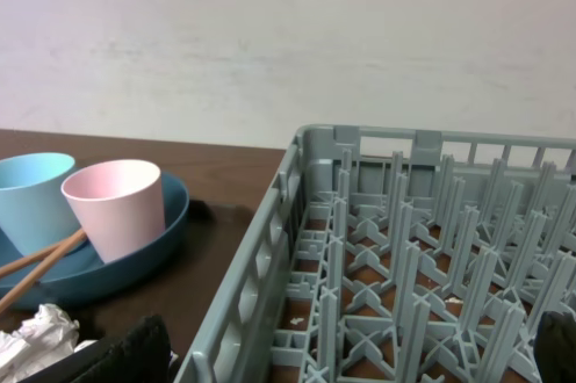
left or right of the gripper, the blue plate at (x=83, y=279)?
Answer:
left
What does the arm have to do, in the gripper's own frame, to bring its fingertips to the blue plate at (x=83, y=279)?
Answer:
left by 198 mm, then down by 96 mm, then forward by 161 mm
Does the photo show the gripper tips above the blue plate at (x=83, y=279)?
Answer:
no
